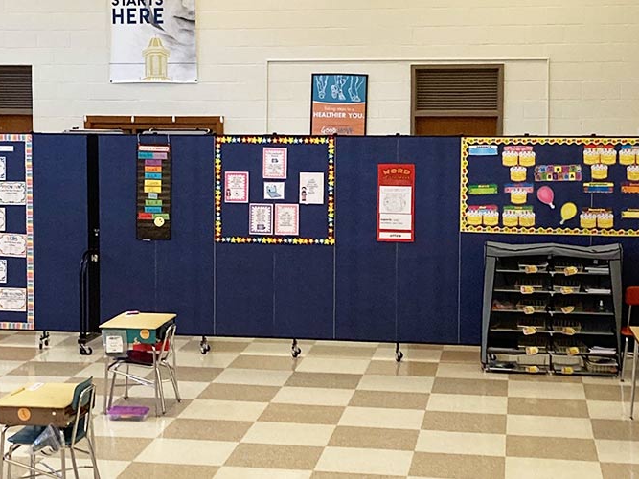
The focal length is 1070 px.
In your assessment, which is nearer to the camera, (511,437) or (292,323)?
(511,437)

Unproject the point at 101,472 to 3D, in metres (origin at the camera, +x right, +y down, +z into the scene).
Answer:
(-1.31, 1.39, 6.39)

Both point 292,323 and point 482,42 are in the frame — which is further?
point 482,42

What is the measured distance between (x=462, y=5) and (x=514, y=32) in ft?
2.14

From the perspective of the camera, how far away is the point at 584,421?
25.0 ft

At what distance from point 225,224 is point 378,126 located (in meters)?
2.97

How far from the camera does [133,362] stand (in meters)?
7.87

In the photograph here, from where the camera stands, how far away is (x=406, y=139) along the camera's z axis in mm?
9592

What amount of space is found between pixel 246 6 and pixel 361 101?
1.72m

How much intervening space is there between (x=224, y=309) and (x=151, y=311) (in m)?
0.69

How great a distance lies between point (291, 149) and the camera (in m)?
9.68

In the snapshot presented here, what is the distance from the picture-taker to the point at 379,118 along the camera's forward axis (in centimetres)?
1211

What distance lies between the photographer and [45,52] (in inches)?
494

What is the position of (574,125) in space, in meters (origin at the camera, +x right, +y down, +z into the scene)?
(2.80, -1.25, 11.84)

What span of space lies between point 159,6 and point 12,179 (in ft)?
10.9

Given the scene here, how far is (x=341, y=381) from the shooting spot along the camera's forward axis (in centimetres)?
889

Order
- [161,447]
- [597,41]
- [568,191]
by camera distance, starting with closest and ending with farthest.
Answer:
[161,447]
[568,191]
[597,41]

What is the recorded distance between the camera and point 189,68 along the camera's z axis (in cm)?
1236

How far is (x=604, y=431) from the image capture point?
736 centimetres

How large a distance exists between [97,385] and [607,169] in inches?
185

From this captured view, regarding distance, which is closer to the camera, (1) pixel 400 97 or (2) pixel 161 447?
(2) pixel 161 447

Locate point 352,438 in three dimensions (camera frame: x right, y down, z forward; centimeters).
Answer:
(22, 133, 718)

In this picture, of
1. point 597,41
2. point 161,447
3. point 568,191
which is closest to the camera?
point 161,447
